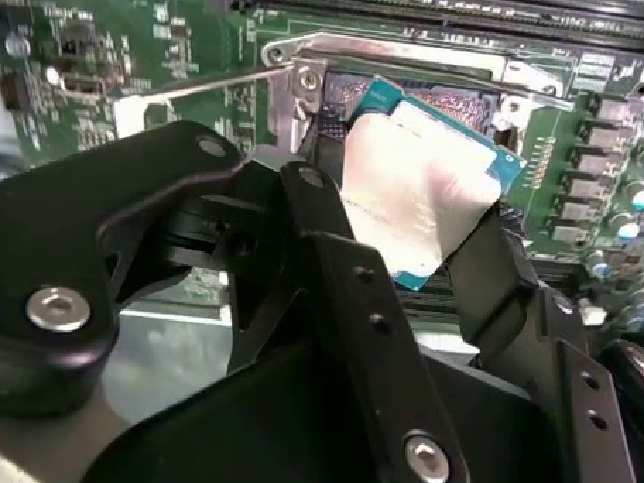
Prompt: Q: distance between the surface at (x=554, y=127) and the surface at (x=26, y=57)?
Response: 186mm

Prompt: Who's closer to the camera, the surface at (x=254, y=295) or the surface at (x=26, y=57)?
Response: the surface at (x=254, y=295)

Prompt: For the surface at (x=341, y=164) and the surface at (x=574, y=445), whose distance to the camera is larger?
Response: the surface at (x=341, y=164)

